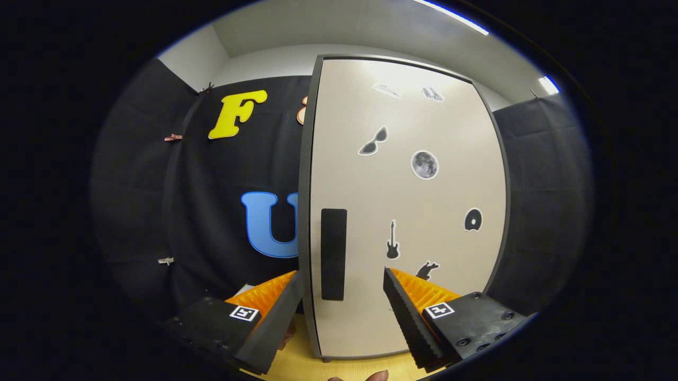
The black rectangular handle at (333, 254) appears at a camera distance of 218mm.
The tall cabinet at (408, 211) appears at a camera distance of 225mm.
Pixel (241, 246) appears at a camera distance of 675mm.
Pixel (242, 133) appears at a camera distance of 688mm.
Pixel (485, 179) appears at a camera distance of 225mm.
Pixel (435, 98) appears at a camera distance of 226mm.
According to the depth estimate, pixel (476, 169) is 226mm from the camera.
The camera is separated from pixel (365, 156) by 223mm.
